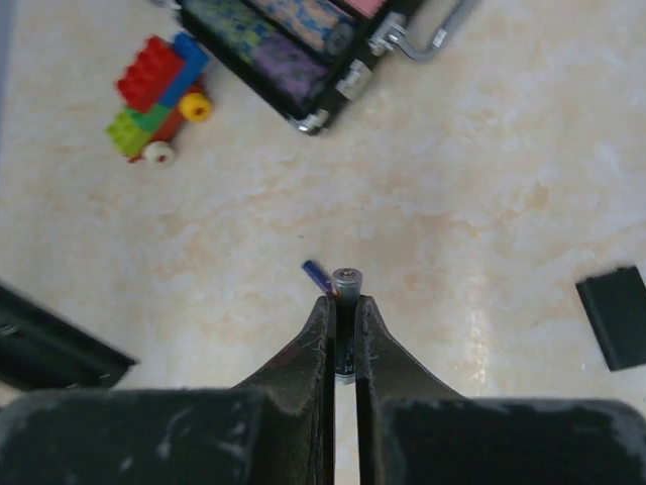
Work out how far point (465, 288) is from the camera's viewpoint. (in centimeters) Estimated at 32.5 centimeters.
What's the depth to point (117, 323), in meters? It's 0.494 meters away.
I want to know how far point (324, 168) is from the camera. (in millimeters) 389 millimeters, roughly.
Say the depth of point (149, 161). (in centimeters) Maybe 45.8 centimeters.
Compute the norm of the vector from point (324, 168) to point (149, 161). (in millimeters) approx 190 millimeters
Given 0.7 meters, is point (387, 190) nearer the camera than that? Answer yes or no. Yes.
